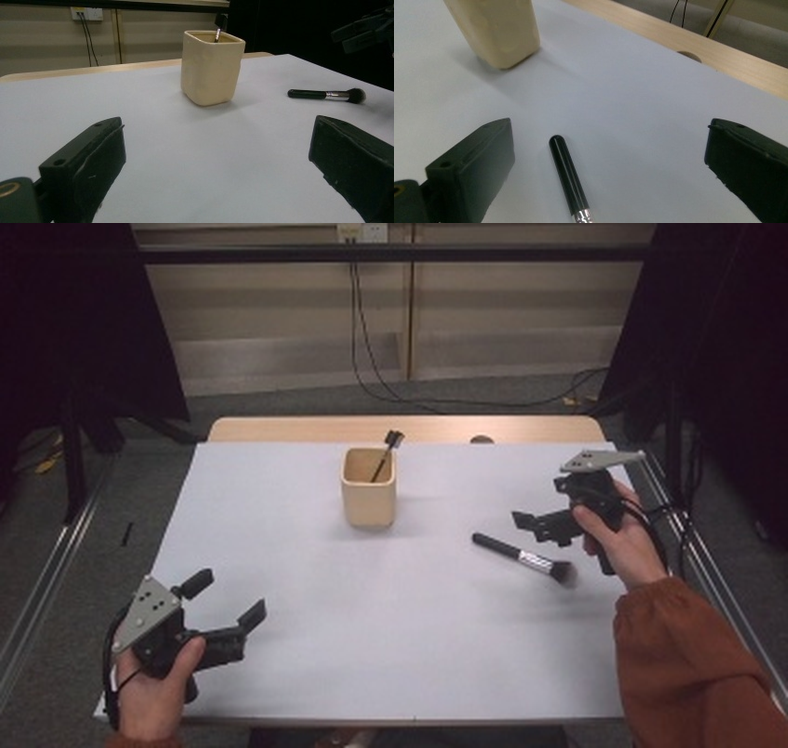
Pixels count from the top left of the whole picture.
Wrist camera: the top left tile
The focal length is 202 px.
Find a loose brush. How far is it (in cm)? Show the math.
Pixel: (325, 95)
Edges: (288, 95), (364, 95)
Size in the image = 364 − 288 = 76 px
Actual size ≈ 15.8 cm
Depth = focal length × actual size ÷ size in the image = 202 × 15.8 ÷ 76 = 42.0 cm
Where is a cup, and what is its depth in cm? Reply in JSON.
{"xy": [212, 66], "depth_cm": 30.2}
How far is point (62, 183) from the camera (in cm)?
5.8
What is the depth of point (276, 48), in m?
1.350
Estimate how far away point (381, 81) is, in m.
0.854
